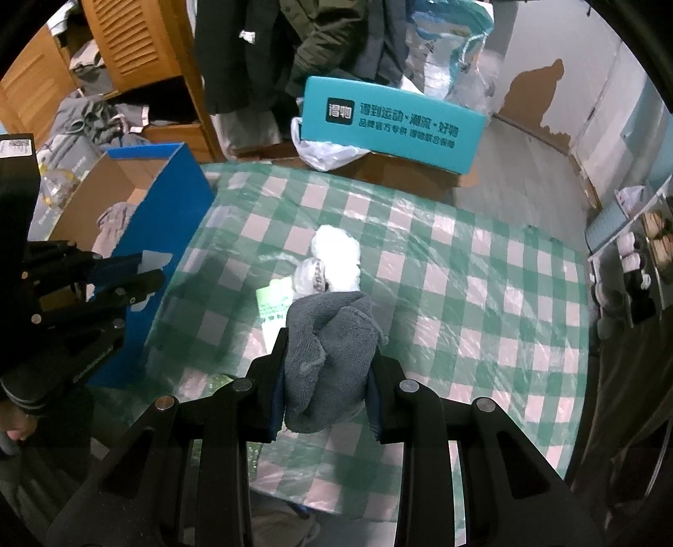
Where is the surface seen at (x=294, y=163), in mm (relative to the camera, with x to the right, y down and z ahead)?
(-89, -303, 680)

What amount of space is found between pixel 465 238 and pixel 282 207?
9.83 inches

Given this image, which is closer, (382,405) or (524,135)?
(382,405)

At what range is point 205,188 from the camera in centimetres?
32.5

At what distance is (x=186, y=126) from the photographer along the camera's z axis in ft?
2.340

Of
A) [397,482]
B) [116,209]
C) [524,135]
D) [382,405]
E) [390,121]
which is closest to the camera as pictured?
[382,405]

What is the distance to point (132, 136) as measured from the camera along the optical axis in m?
0.732

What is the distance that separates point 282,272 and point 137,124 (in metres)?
1.023

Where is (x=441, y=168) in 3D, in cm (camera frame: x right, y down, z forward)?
(22.8, -20.4, 44.8)

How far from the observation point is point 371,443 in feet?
0.731

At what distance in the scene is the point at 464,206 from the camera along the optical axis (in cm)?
80.3

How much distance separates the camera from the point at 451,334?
0.908ft

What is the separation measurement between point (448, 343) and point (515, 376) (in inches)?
4.33

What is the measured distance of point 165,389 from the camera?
0.236 m

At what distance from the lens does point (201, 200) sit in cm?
32.4

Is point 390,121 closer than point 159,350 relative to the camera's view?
No

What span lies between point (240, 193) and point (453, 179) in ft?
1.454

